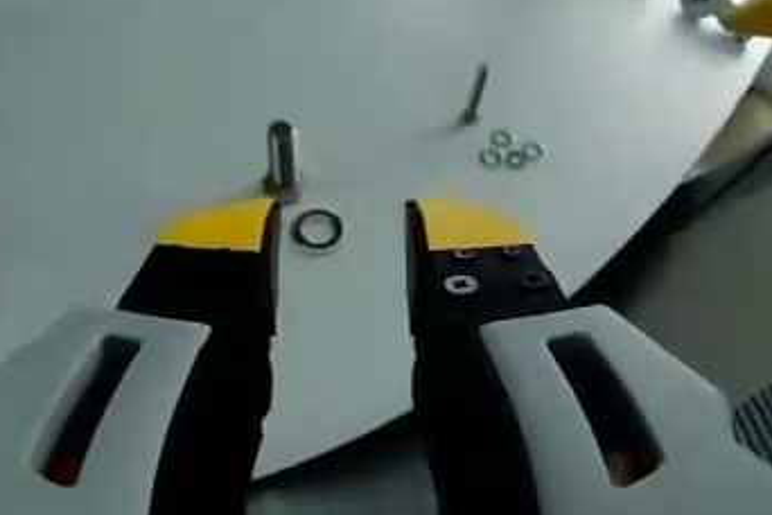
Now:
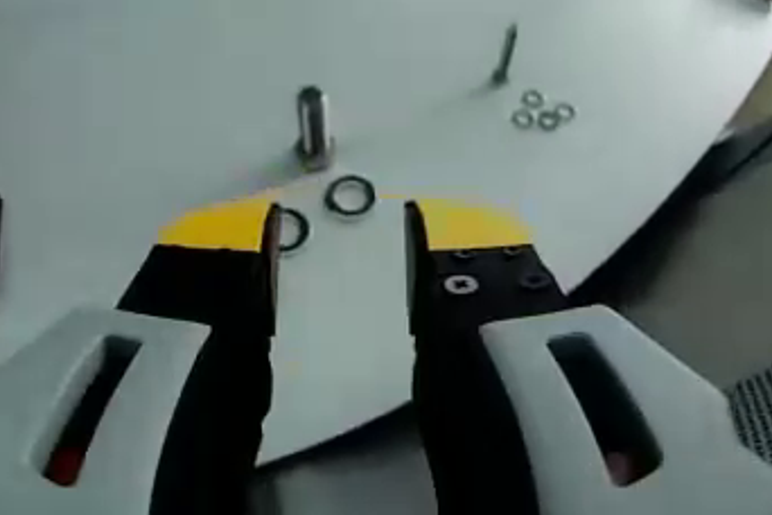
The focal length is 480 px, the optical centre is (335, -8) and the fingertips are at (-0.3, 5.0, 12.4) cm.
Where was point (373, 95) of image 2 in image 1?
[344, 131]
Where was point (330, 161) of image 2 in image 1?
[299, 194]
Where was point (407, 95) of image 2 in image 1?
[376, 132]
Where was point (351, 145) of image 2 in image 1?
[319, 179]
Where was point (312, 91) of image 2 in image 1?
[283, 125]
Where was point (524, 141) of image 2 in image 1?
[491, 179]
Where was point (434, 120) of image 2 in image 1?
[402, 157]
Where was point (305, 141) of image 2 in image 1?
[275, 173]
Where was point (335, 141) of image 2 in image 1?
[303, 174]
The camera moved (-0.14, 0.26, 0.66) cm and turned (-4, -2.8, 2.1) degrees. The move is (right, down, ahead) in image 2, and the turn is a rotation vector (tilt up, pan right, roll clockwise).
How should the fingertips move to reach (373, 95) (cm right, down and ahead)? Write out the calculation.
In image 1: (344, 131)
Lens distortion: small
Corrected for the turn = (344, 131) rotated by (4, 2.8, -2.1) degrees = (372, 95)
Disparity in x = 372 - 373 = -1 px, too small to triangulate
Depth ≈ 38.2 cm
Right of the camera ≈ 3.1 cm
Down from the camera ≈ 8.4 cm
From the fingertips = (right, down, depth) - fingertips = (3.1, 8.4, 38.2) - (-0.3, 5.0, 12.4) = (3.4, 3.4, 25.8) cm
Would closing now pinch that exact spot? no
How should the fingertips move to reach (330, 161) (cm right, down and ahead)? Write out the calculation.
In image 1: (299, 194)
Lens distortion: small
Corrected for the turn = (299, 194) rotated by (4, 2.8, -2.1) degrees = (330, 156)
Disparity in y = 156 - 161 = -5 px, too small to triangulate
Depth ≈ 32.6 cm
Right of the camera ≈ -0.4 cm
Down from the camera ≈ 12.0 cm
From the fingertips = (right, down, depth) - fingertips = (-0.4, 12.0, 32.6) - (-0.3, 5.0, 12.4) = (-0.1, 7.0, 20.2) cm
Would closing now pinch that exact spot? no
